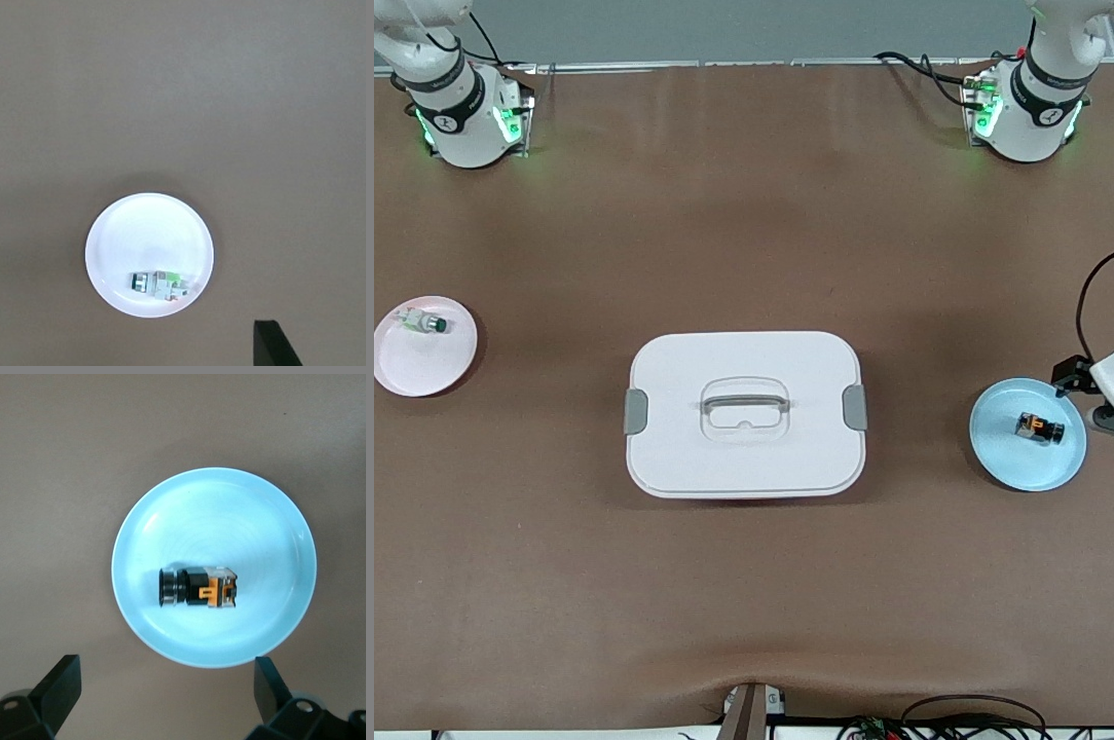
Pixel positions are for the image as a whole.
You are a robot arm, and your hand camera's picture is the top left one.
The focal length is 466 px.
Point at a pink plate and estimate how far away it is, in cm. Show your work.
Location: (145, 225)
Edges: (84, 255), (214, 255)
Span in pixels = 214 - 84 = 130 px
Physical span ≈ 18.7 cm
Depth = focal length × physical span / span in pixels = 466 × 18.7 / 130 = 67.0 cm
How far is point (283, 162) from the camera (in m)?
0.67
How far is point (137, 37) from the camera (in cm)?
65.3
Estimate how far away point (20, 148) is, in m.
0.67
